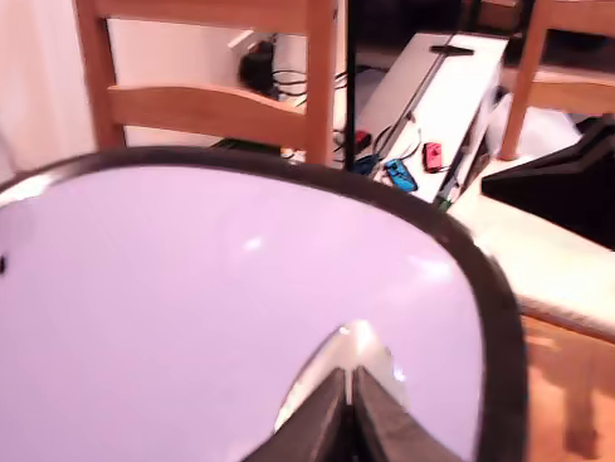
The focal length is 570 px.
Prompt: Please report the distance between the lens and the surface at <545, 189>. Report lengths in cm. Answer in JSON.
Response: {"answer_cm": 34.9}

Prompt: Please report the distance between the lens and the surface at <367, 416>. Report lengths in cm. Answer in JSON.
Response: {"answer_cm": 10.4}

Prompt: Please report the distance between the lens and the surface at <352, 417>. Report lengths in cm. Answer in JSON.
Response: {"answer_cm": 11.5}

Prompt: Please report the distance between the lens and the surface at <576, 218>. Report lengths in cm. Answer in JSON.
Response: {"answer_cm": 33.9}

